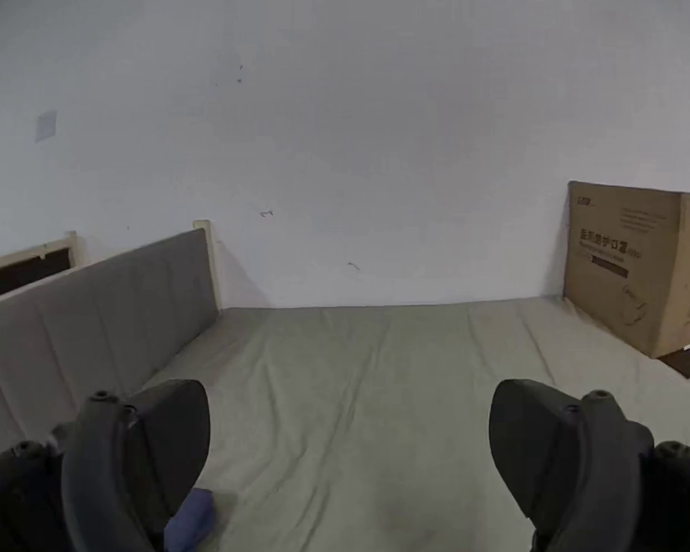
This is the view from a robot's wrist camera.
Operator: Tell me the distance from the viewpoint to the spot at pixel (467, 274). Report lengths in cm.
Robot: 120.1
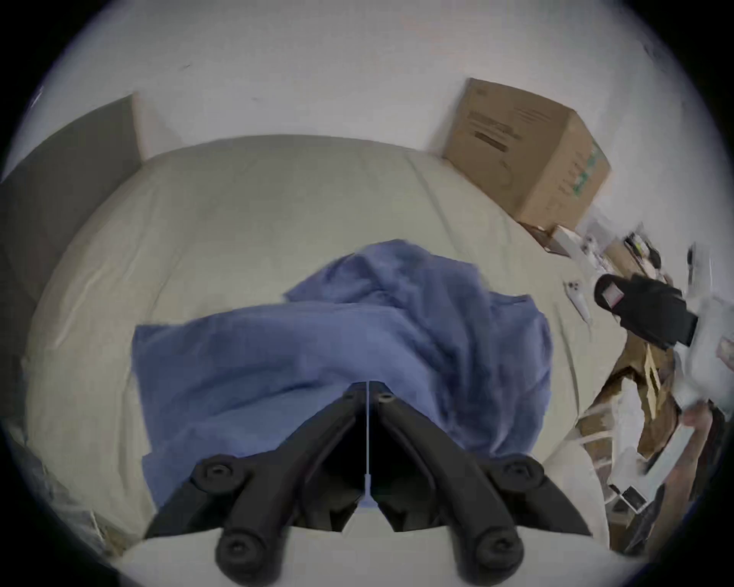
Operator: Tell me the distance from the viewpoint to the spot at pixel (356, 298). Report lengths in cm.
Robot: 25.1
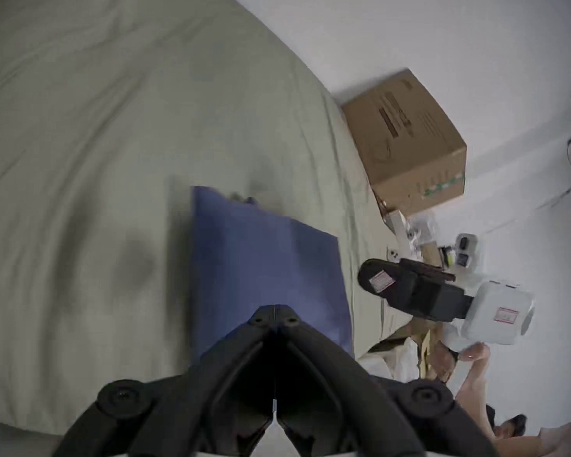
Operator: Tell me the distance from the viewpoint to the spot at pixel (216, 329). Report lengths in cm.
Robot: 15.4
